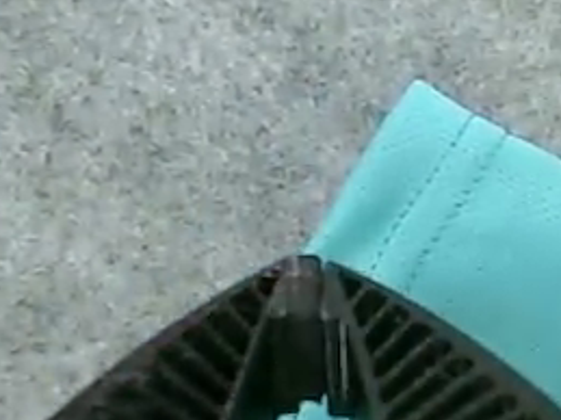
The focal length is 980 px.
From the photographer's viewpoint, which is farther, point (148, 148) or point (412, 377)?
point (148, 148)

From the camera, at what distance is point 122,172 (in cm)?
16.7

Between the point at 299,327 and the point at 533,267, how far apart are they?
0.177 feet

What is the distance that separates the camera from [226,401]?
0.105 meters

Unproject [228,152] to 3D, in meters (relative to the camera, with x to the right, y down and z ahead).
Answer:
(-0.009, -0.010, 0.168)

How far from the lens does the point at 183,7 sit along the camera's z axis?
17.2cm

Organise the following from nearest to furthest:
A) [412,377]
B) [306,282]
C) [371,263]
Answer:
[412,377] → [306,282] → [371,263]

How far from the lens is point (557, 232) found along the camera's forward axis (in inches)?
6.17

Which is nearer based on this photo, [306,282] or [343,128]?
[306,282]

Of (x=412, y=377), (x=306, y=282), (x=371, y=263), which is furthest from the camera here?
(x=371, y=263)

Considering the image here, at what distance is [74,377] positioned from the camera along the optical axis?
162 millimetres

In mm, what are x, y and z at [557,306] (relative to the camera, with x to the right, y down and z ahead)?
(44, 15, 155)

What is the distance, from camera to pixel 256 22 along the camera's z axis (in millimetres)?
172

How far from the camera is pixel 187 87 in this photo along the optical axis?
0.556 feet

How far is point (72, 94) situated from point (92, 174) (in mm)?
14

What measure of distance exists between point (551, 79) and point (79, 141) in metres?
0.083

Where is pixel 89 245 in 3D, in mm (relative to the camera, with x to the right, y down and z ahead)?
(-31, 6, 165)

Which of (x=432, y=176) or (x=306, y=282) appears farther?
(x=432, y=176)

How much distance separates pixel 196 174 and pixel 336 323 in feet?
0.193

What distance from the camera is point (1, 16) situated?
0.170 metres

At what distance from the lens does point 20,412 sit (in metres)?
0.161

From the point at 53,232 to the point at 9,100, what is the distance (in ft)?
0.077
